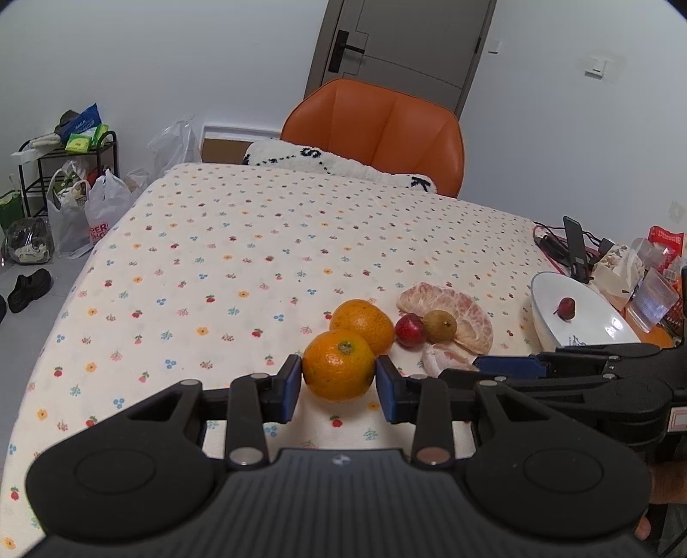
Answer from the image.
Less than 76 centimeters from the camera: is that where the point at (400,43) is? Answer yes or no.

No.

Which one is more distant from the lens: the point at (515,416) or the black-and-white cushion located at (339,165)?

The black-and-white cushion located at (339,165).

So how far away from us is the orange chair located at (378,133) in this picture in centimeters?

78.7 centimeters.

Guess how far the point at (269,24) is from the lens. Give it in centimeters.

112.8 centimeters.

